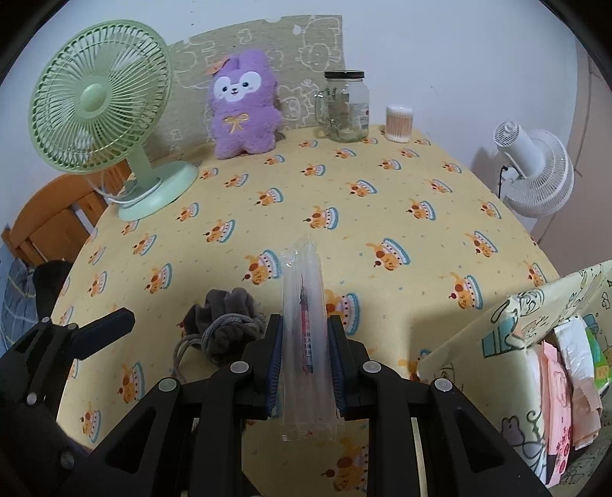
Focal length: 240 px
What's farther from the viewpoint: the surface at 231,370 or the surface at 425,145?
The surface at 425,145

What's the z-distance of the surface at 182,267 from the camera in cm? Round it.
22 centimeters

the camera and the surface at 300,359 less than 6.5 centimeters apart? (yes/no)
No

Is the surface at 290,150 less than 79 centimeters out from the lens? (yes/no)
Yes

Could you estimate how far the surface at 265,377 is from the camera in cm? Round it.
7 centimeters

